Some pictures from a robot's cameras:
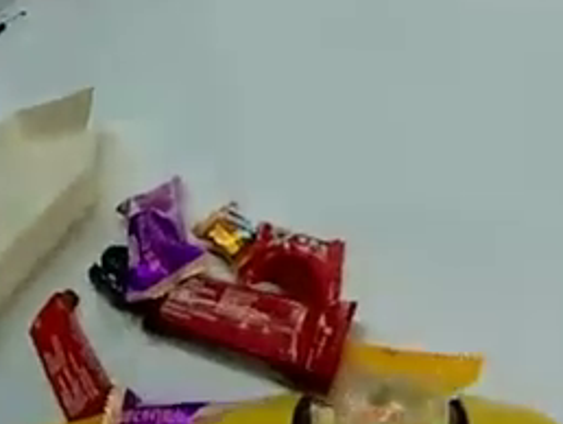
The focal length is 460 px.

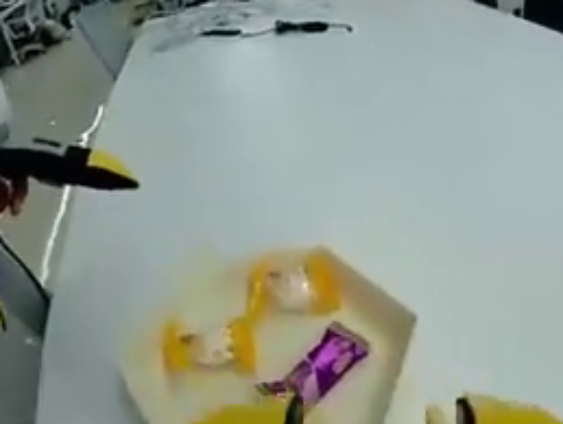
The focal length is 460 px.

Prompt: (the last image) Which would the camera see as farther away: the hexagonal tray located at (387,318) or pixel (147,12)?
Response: pixel (147,12)

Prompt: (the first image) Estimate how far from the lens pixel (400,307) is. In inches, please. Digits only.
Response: 6.8

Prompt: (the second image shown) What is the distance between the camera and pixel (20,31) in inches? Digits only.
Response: 193.5

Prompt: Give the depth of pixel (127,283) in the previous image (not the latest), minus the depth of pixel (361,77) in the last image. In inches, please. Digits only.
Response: -24.1

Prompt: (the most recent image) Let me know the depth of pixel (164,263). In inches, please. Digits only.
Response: 17.9

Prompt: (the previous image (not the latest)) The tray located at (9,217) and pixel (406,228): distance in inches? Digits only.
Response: 11.5

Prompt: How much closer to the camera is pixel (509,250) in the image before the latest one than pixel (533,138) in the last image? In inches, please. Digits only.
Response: 15.9

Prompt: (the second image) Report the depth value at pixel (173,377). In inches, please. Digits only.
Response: 13.2

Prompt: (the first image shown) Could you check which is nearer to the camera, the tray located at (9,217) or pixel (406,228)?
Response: pixel (406,228)

